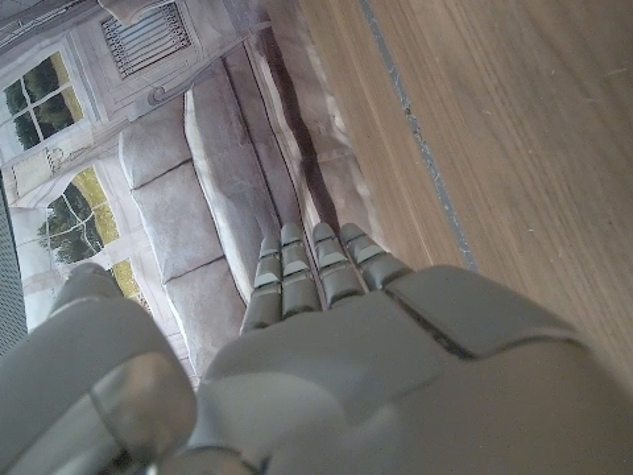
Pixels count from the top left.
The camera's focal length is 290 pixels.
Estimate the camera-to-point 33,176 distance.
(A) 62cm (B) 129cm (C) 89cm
(A) 62cm
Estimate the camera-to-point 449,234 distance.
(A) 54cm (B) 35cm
(B) 35cm
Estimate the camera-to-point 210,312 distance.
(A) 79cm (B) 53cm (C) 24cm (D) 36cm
(B) 53cm
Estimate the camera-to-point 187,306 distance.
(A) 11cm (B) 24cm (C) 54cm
(C) 54cm
